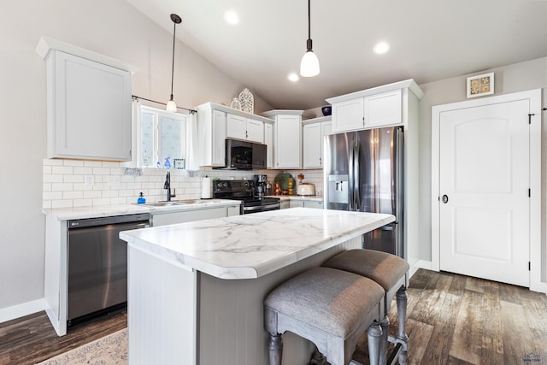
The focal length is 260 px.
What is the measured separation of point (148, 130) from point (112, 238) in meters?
1.39

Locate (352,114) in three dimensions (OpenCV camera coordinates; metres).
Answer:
(1.06, -0.91, 3.52)

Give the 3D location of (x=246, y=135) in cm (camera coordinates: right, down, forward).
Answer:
(-41, -72, 400)

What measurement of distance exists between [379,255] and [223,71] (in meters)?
3.58

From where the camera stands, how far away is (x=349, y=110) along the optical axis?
11.6 feet

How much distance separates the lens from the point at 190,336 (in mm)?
929

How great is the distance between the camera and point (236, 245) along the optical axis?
1.01 metres

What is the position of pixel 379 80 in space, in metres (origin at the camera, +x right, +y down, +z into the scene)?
(1.45, -1.38, 3.56)

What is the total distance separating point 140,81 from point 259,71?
1674 mm

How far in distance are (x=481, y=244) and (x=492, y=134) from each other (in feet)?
4.26

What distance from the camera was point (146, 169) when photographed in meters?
3.18

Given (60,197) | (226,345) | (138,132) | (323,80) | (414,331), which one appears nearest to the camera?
(226,345)

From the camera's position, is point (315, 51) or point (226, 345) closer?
point (226, 345)

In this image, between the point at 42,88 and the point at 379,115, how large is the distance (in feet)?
11.8

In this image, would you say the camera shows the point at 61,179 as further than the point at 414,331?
Yes

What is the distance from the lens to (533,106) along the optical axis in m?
2.81

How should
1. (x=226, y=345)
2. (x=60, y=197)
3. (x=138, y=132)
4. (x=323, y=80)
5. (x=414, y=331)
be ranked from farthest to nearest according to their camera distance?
(x=323, y=80), (x=138, y=132), (x=60, y=197), (x=414, y=331), (x=226, y=345)

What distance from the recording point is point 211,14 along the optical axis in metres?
2.99

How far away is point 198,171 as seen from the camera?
3752 mm

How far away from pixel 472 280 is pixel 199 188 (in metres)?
3.66

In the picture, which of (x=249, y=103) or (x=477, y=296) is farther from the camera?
(x=249, y=103)

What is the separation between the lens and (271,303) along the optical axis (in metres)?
1.14

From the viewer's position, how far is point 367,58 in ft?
10.5
